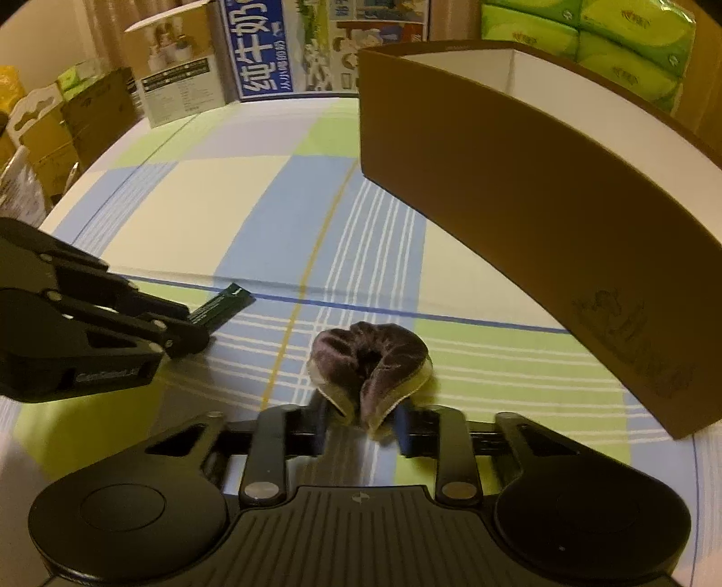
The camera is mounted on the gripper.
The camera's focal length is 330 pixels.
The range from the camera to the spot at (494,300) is 21.5 centimeters.
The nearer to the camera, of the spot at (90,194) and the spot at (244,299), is the spot at (244,299).
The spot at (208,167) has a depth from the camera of 32.4 centimeters.
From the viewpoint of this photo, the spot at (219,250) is 25.0 centimeters away.
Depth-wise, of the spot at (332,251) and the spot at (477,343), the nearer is the spot at (477,343).
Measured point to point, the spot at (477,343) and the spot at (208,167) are 32.6 centimeters apart.
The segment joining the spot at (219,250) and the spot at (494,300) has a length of 21.0 centimeters.
